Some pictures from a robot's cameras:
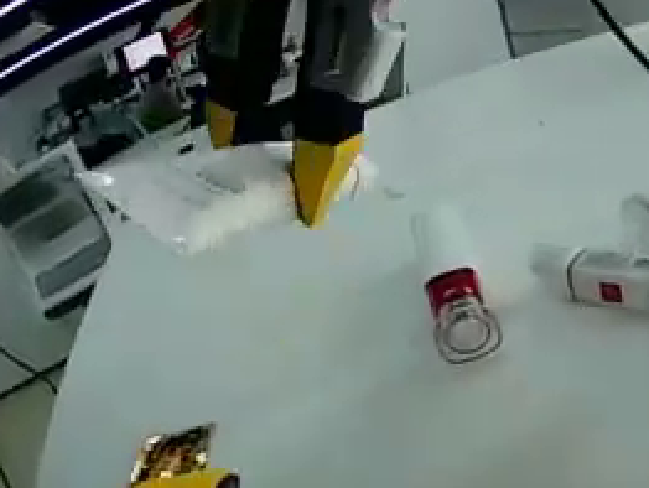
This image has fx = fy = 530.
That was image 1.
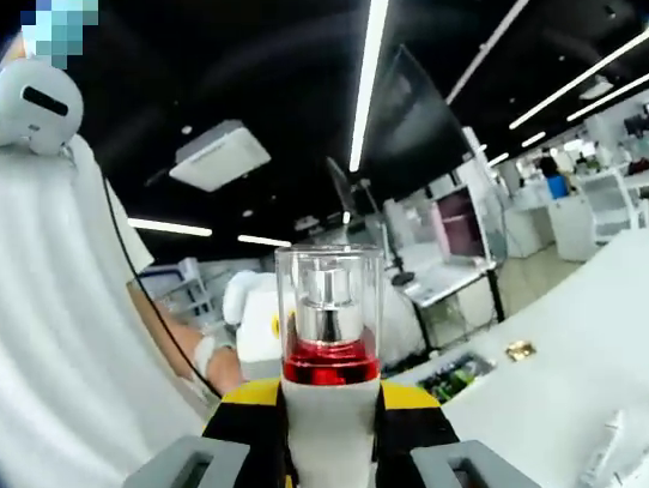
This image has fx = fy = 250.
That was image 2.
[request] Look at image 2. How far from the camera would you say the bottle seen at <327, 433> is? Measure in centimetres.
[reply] Around 8.4 centimetres.
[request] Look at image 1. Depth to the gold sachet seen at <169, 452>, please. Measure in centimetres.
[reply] Around 34.1 centimetres.
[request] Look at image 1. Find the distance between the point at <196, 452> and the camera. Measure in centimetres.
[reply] Around 33.2 centimetres.
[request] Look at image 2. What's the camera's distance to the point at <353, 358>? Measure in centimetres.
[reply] Around 8.6 centimetres.
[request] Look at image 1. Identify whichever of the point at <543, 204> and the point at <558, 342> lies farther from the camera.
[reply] The point at <543, 204>.
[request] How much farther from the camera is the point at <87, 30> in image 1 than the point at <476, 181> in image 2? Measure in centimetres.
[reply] 67.4 centimetres.
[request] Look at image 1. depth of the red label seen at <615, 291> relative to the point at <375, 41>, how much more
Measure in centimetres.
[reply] Around 9.5 centimetres.
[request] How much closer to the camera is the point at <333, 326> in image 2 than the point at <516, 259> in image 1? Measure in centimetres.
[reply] 29.9 centimetres.
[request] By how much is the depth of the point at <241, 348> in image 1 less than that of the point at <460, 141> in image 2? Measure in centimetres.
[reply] 6.8 centimetres.
